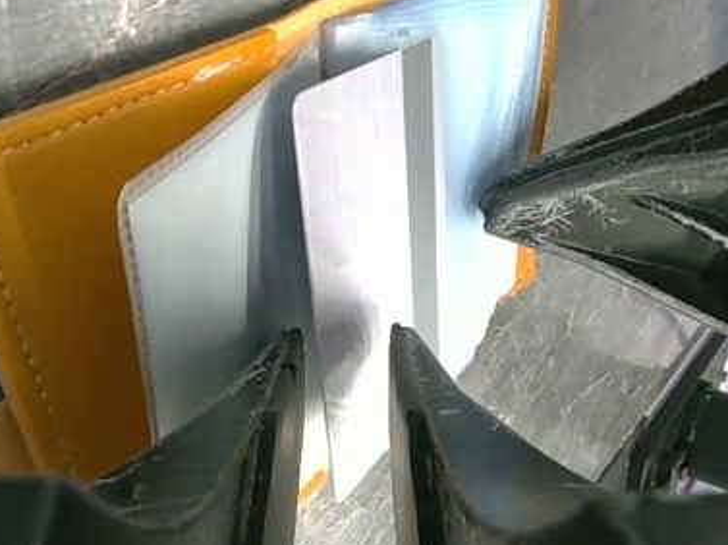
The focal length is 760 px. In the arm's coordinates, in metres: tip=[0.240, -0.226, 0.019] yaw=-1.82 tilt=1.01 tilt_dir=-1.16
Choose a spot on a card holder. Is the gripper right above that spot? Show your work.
Card holder: pixel (26, 184)
Where the gripper would land: (326, 343)
Offset right in the image ≈ -0.056 m
Offset up in the image ≈ 0.042 m
Image right, in the arm's axes = (cos(yaw), sin(yaw)) = (cos(-1.82), sin(-1.82)) = (-0.247, -0.969)
Image up, in the arm's axes = (-sin(yaw), cos(yaw)) = (0.969, -0.247)
Move = offset right × image right + offset up × image up = -0.056 × (-0.247, -0.969) + 0.042 × (0.969, -0.247) = (0.055, 0.044) m
Target = tip + move = (0.240, -0.226) + (0.055, 0.044) = (0.295, -0.182) m
Distance to move = √(0.055² + 0.044²) = 0.070 m
Lined up (within 0.02 m)? 0.070 ≥ 0.02, so no
